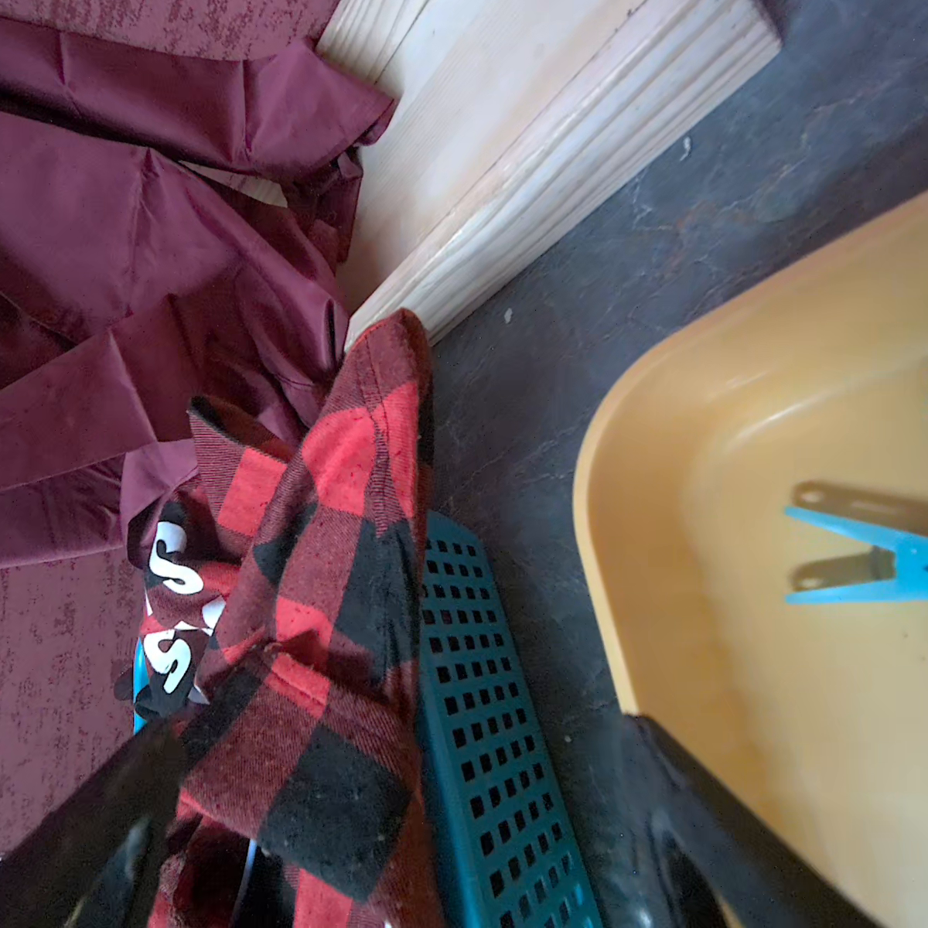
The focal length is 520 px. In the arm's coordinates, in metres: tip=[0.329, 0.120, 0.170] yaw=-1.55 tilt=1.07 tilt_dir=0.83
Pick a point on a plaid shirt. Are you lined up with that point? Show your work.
Plaid shirt: at (284, 574)
Going straight down, the gripper lands at: (729, 663)
Error right in the picture ≈ -0.108 m
Error up in the picture ≈ 0.027 m
Picture right, in the arm's axes = (cos(yaw), sin(yaw)) = (cos(-1.55), sin(-1.55)) = (0.021, -1.000)
Picture up, in the arm's axes = (-sin(yaw), cos(yaw)) = (1.000, 0.021)
Move = error right × picture right + error up × picture up = -0.108 × (0.021, -1.000) + 0.027 × (1.000, 0.021) = (0.025, 0.109) m
Target = tip + move = (0.329, 0.120) + (0.025, 0.109) = (0.354, 0.229) m
Length of the move = √(0.025² + 0.109²) = 0.112 m
Lined up (within 0.02 m)? 0.112 ≥ 0.02, so no
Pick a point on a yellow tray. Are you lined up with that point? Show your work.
Yellow tray: at (923, 736)
Going straight down, the gripper lands at: (729, 663)
Error right in the picture ≈ 0.045 m
Error up in the picture ≈ -0.013 m
Picture right, in the arm's axes = (cos(yaw), sin(yaw)) = (cos(-1.55), sin(-1.55)) = (0.021, -1.000)
Picture up, in the arm's axes = (-sin(yaw), cos(yaw)) = (1.000, 0.021)
Move = error right × picture right + error up × picture up = 0.045 × (0.021, -1.000) + (-0.013) × (1.000, 0.021) = (-0.012, -0.045) m
Target = tip + move = (0.329, 0.120) + (-0.012, -0.045) = (0.317, 0.075) m
Length of the move = √((-0.012)² + (-0.045)²) = 0.047 m
Lined up (within 0.02 m)? 0.047 ≥ 0.02, so no
